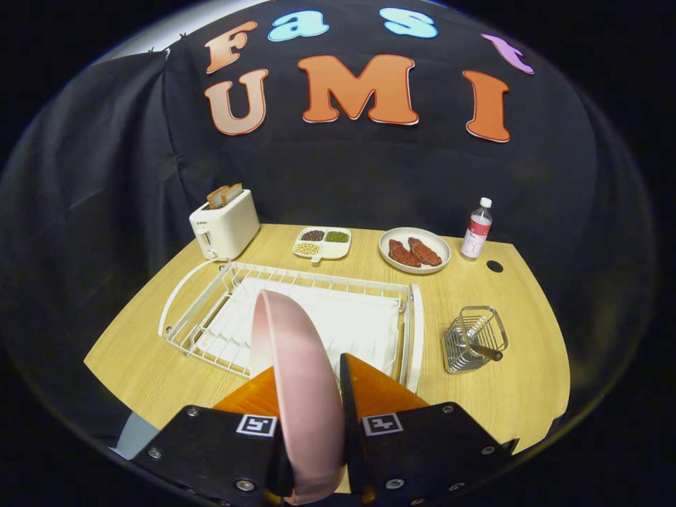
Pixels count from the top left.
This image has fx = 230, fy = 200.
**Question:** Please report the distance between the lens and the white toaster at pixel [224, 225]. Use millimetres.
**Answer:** 510

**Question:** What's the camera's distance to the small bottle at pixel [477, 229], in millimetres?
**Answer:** 500

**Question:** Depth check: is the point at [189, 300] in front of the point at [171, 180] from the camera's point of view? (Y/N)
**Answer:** Y.

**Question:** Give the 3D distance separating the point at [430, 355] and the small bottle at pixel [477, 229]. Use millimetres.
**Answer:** 369

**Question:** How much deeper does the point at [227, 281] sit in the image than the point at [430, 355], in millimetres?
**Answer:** 145

